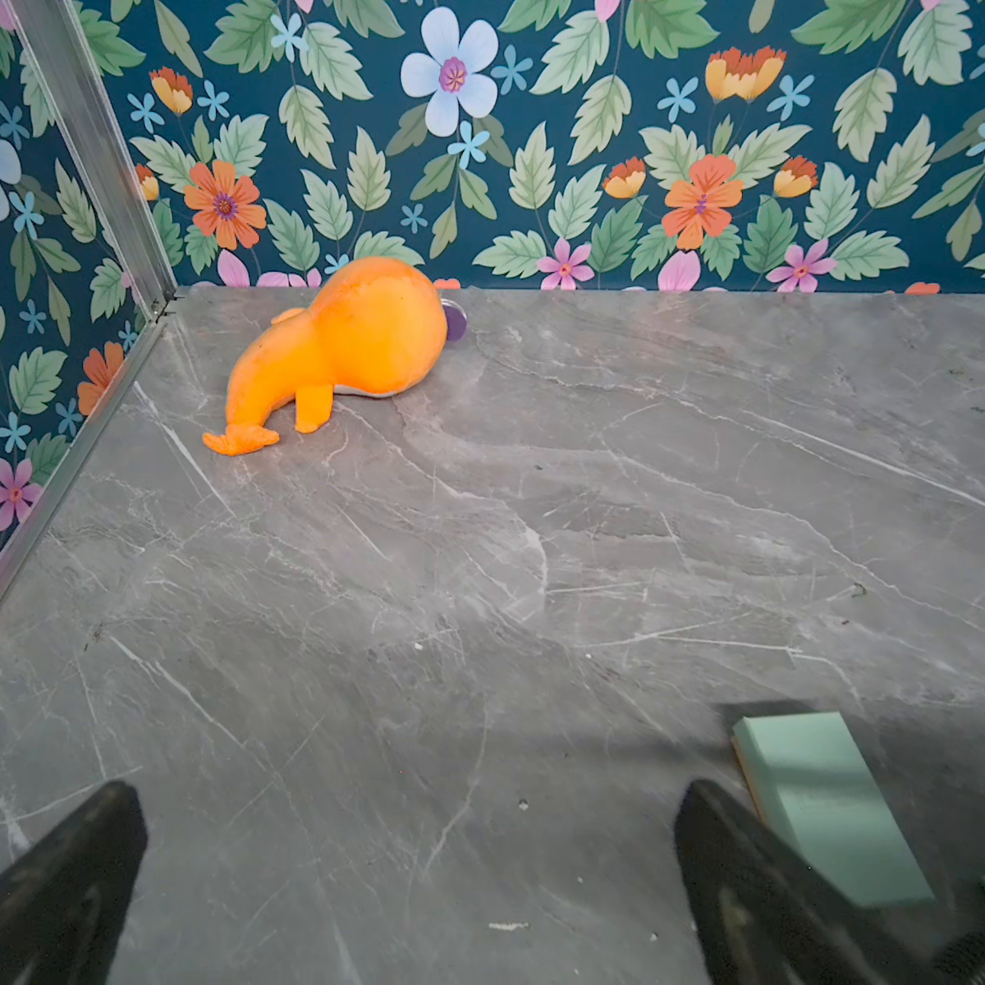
Measured sideways from the fingers, the position of the orange plush toy is 4.3 centimeters left.
The orange plush toy lies ahead of the gripper tips, along the gripper axis, by 38.6 centimeters.
